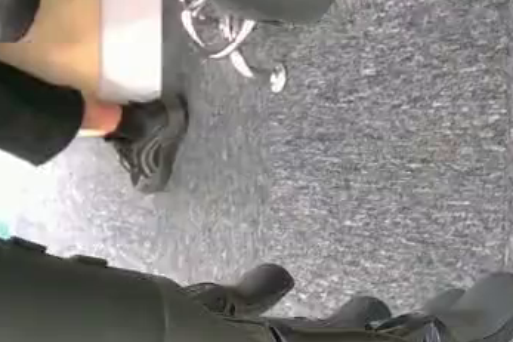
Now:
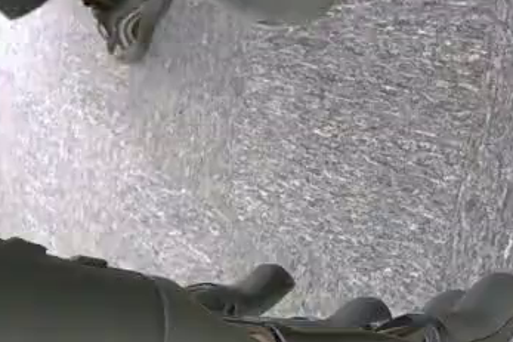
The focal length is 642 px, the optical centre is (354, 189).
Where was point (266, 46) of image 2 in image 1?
[286, 149]
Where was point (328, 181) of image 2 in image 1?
[367, 270]
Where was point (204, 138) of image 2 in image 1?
[236, 251]
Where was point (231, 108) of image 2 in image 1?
[259, 217]
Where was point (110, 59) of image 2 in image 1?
[134, 192]
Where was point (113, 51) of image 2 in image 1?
[137, 182]
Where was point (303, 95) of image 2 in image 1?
[329, 190]
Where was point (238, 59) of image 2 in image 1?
[260, 167]
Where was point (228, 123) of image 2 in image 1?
[258, 232]
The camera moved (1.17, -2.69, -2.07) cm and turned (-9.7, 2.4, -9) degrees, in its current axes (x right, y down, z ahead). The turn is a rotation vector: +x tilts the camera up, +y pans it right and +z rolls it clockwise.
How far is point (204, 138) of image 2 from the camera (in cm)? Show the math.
Same point in image 1: (236, 251)
Lens distortion: small
With the camera's turn undone = (236, 251) rotated by (9.7, -2.4, 9) degrees = (208, 121)
Shift in y = 121 − 138 = -17 px
Pixels from centre = 121 − 189 = -68 px
Depth = (focal length × move down − pixels from centre × move ahead) / shift = (642 × (-2.69) − (-68) × (-2.07)) / (-17) = (-1726.98 − 140.76) / (-17) = -1867.74 / (-17) = 109.9 cm
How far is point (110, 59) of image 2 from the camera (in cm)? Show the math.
Same point in image 1: (134, 192)
Lens distortion: small
With the camera's turn undone = (134, 192) rotated by (9.7, -2.4, 9) degrees = (110, 44)
Shift in y = 44 − 59 = -15 px
Pixels from centre = 44 − 189 = -145 px
Depth = (focal length × move down − pixels from centre × move ahead) / shift = (642 × (-2.69) − (-145) × (-2.07)) / (-15) = (-1726.98 − 300.15) / (-15) = -2027.13 / (-15) = 135.1 cm
